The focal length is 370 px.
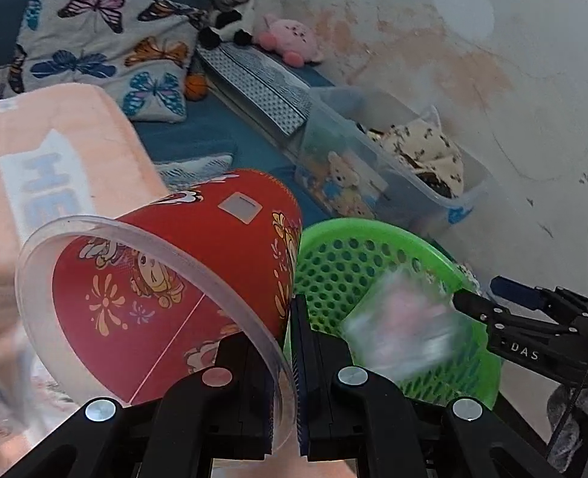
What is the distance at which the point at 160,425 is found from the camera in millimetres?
64

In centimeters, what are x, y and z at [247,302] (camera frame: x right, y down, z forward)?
(-1.2, 1.6, 9.4)

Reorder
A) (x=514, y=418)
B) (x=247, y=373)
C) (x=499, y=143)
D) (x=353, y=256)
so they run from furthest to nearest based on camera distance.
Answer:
(x=514, y=418) > (x=499, y=143) > (x=353, y=256) > (x=247, y=373)

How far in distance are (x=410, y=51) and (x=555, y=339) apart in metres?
0.922

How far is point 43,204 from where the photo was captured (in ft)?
0.978

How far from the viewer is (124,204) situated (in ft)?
1.090

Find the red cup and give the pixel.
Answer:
(182, 278)

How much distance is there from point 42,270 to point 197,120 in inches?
40.25

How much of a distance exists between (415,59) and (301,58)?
0.367 m

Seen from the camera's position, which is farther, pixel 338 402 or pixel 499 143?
pixel 499 143

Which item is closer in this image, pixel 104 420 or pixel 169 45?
pixel 104 420

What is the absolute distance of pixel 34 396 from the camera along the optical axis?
7.43 inches

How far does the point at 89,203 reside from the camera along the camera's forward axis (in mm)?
320

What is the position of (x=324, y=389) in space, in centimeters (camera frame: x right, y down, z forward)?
(0.7, 3.5, 8.1)

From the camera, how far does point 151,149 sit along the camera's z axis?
0.883 m

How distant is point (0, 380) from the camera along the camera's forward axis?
0.599 feet

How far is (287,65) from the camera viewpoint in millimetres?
1076

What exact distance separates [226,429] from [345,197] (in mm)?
808
